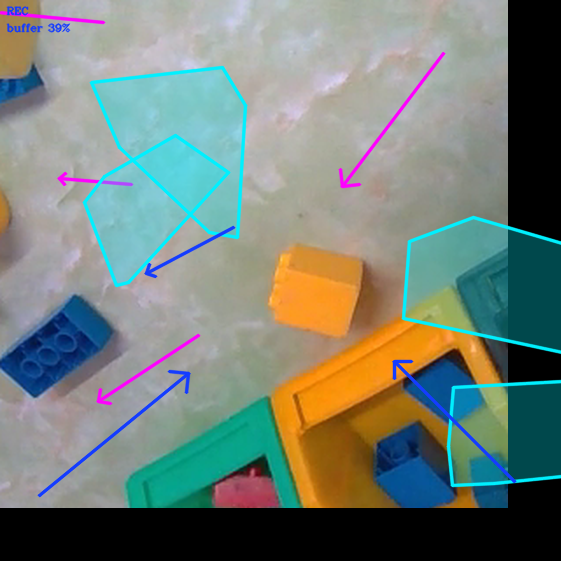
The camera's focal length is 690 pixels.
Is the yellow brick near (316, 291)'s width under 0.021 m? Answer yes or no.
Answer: no
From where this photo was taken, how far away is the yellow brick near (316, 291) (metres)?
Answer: It's roughly 0.346 m from the lens.
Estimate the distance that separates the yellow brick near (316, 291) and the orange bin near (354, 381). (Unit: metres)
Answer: About 0.052 m apart.
